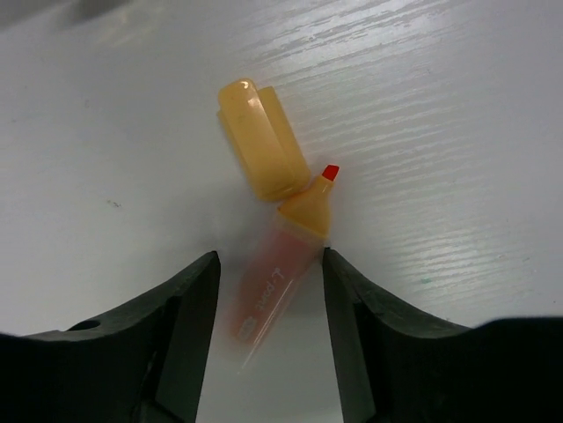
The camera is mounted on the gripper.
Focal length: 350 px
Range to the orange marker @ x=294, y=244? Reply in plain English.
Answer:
From the lens, the orange marker @ x=294, y=244 is about 14.0 cm away.
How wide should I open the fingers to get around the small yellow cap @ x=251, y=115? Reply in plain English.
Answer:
The span of the small yellow cap @ x=251, y=115 from edge to edge is 2.3 cm.
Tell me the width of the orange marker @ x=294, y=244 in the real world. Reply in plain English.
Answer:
Edge to edge, the orange marker @ x=294, y=244 spans 2.2 cm.
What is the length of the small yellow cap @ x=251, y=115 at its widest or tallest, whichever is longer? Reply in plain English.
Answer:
The estimate for the length of the small yellow cap @ x=251, y=115 is 4.6 cm.
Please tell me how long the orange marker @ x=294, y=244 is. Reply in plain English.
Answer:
End to end, the orange marker @ x=294, y=244 spans about 8.6 cm.
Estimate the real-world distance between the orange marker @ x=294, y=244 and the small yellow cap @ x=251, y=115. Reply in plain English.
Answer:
The distance of the orange marker @ x=294, y=244 from the small yellow cap @ x=251, y=115 is about 5.3 cm.
